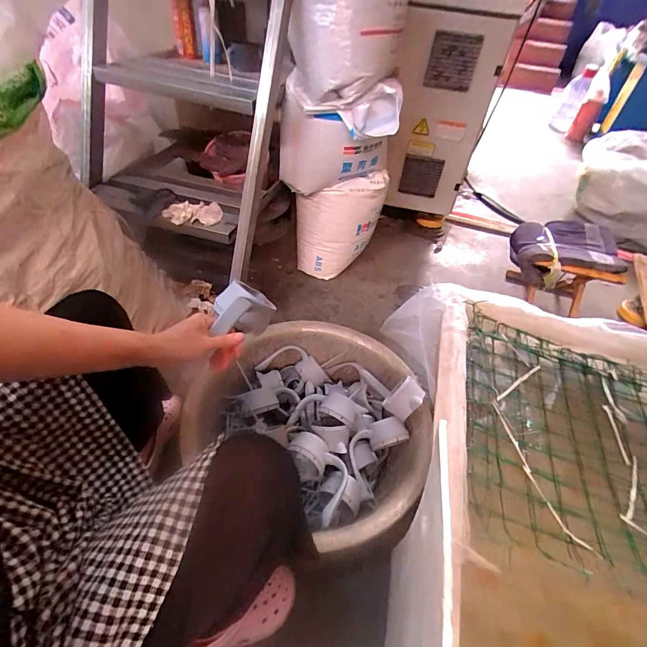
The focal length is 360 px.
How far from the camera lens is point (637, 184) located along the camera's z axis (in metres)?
1.740

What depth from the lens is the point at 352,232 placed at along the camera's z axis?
4.370 ft

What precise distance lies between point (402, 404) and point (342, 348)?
272mm

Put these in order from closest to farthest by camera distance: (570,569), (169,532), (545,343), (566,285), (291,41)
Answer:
1. (169,532)
2. (570,569)
3. (545,343)
4. (291,41)
5. (566,285)

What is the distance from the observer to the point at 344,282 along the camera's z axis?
1.431m

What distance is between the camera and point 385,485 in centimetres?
86.3

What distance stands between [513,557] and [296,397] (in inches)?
21.58

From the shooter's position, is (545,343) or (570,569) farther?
(545,343)

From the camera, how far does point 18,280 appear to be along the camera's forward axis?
0.652 metres

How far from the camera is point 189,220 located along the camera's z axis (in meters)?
1.051

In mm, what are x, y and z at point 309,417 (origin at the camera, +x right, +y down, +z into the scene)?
(-35, 241, 931)

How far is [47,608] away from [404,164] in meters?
1.463

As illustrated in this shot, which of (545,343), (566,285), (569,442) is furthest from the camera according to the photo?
(566,285)

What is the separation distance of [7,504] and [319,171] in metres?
1.255

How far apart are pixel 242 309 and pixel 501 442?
61.4cm

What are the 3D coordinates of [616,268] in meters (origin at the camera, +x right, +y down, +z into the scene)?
(0.941, -0.177, 1.168)

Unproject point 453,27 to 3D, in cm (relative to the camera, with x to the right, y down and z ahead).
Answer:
(38.3, -87.2, 107.4)

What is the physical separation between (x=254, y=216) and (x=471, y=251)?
39.76 inches

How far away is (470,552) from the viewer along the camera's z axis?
0.568 meters

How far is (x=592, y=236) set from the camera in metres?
1.341

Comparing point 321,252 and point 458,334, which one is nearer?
point 458,334

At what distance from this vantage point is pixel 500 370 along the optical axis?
90.6 cm

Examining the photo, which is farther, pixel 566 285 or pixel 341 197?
pixel 566 285
